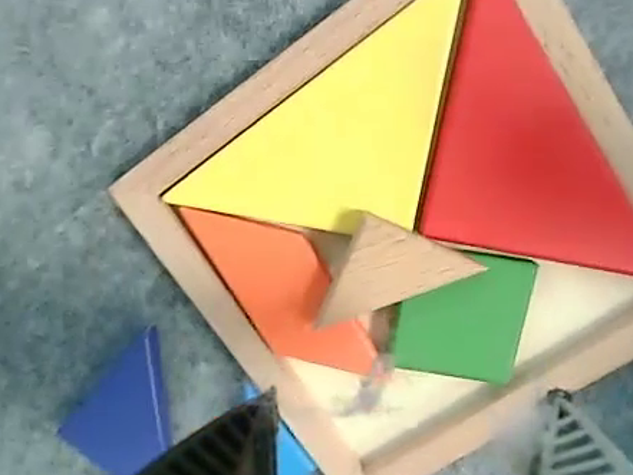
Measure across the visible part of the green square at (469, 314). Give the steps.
Physical span ≈ 3.4 cm
Edges: (400, 303), (523, 324)
Apparent span = √((523 − 400)² + (324 − 303)²) = 125 px
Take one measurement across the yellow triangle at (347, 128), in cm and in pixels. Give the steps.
Physical span ≈ 4.3 cm
Edges: (311, 81), (416, 216)
Apparent span = √((416 − 311)² + (216 − 81)²) = 171 px
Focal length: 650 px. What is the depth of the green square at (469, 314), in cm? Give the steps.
Distance from the camera = focal length × physical span / apparent span = 650 × 3.4 / 125 = 17.7 cm
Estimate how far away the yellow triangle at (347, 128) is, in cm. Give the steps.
Distance from the camera = focal length × physical span / apparent span = 650 × 4.3 / 171 = 16.3 cm
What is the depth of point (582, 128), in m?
0.161
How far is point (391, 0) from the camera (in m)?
0.157
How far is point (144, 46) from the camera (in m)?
0.174
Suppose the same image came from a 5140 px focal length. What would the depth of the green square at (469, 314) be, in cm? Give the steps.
Distance from the camera = focal length × physical span / apparent span = 5140 × 3.4 / 125 = 139.8 cm
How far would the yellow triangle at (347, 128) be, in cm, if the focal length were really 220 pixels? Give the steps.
Distance from the camera = focal length × physical span / apparent span = 220 × 4.3 / 171 = 5.5 cm
